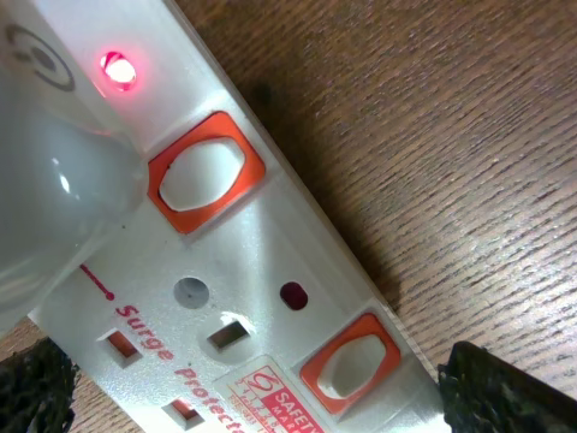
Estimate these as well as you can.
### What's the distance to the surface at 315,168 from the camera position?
Somewhere near 9.7cm.

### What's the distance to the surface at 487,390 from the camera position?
Somewhere near 8.1cm.

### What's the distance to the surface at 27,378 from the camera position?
Somewhere near 7.4cm.

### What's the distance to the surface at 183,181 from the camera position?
Somewhere near 7.3cm.

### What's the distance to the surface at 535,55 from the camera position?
Somewhere near 9.1cm.

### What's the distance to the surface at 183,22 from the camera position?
Somewhere near 7.2cm.

